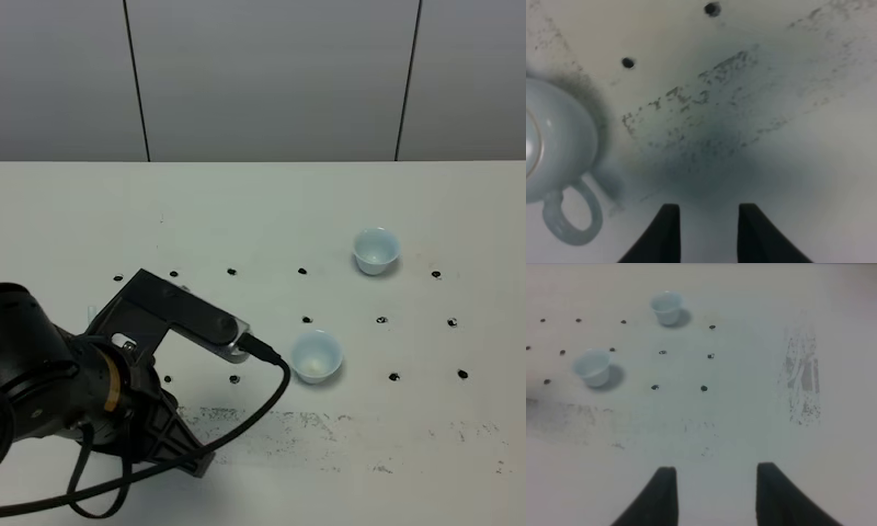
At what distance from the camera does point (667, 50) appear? 228mm
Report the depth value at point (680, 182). 227mm
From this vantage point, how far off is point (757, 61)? 226mm
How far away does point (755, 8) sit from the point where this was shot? 225mm
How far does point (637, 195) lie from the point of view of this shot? 227mm
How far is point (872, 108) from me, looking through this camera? 221mm
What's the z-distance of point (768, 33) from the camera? 225mm
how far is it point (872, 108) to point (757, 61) 80mm
